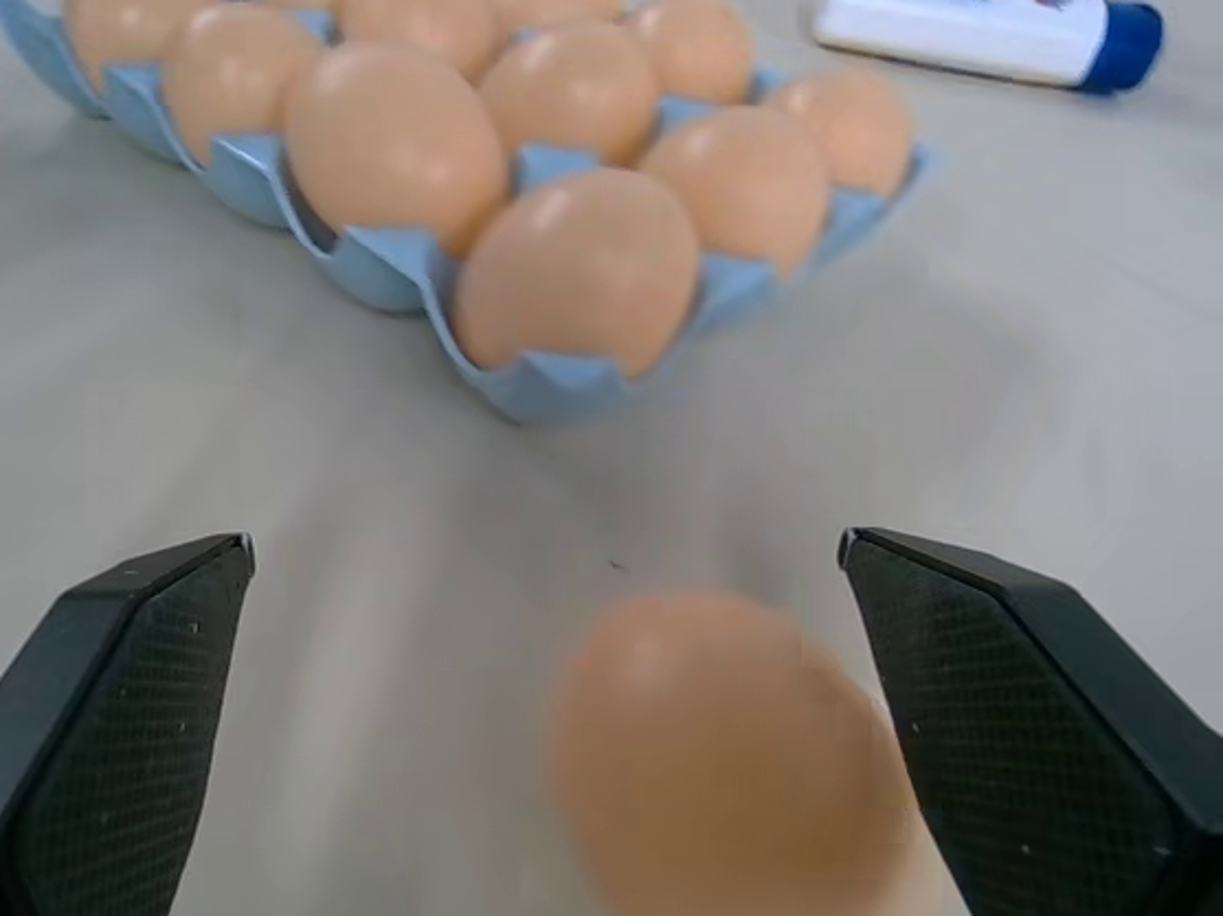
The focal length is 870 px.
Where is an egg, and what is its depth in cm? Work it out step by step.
Location: (587, 271)
Opposite edges: (465, 263), (697, 277)
Span in pixels = sqrt((697 - 465)^2 + (277 - 263)^2) = 232 px
Physical span: about 4.5 cm
Distance from the camera = focal length * physical span / span in pixels = 870 * 4.5 / 232 = 16.9 cm
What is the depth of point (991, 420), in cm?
19.9
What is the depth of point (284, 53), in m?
0.200
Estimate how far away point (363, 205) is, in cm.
18.0
